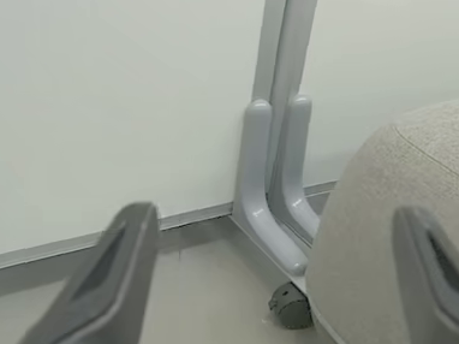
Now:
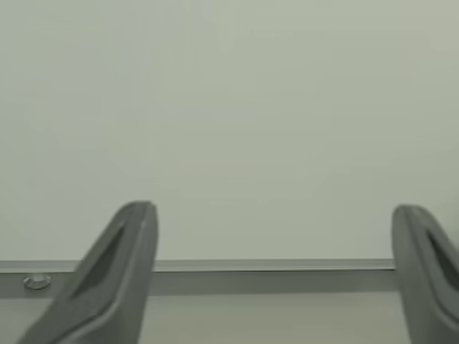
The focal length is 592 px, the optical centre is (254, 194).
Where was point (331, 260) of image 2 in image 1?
[81, 235]
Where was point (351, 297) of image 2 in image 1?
hidden
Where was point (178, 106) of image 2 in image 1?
out of view
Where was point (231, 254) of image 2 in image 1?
out of view
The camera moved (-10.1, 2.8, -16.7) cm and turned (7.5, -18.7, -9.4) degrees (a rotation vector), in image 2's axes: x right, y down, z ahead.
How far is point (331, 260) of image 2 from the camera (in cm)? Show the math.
Match in image 1: (81, 235)
Lens distortion: small
Corrected for the turn = (81, 235) rotated by (-7.5, 18.7, 9.4) degrees = (267, 298)
Shift in x = 267 − 331 = -64 px
Pixels from centre = 267 − 254 = 13 px
Depth = (focal length × move right − pixels from centre × move ahead) ÷ shift = (592 × (-10.1) − 13 × (-16.7)) ÷ (-64) = (-5979.2 − (-217.1)) ÷ (-64) = -5762.1 ÷ (-64) = 90.0 cm
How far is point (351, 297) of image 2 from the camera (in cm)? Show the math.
Match in image 1: hidden, so can't triangulate
Depth ≈ 93.7 cm
